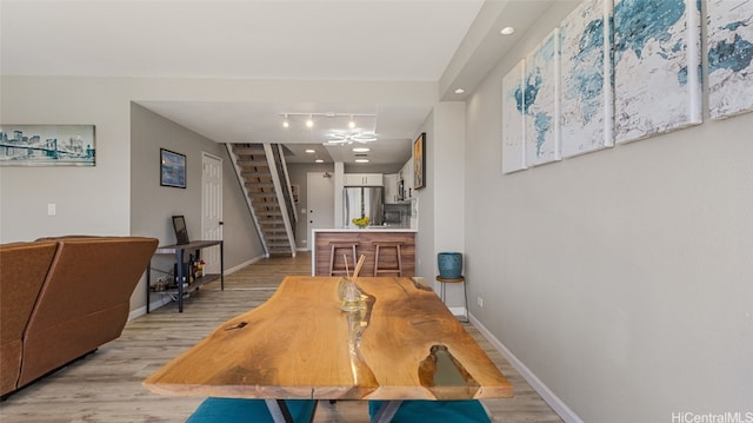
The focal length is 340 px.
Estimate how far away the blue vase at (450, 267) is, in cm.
356.2
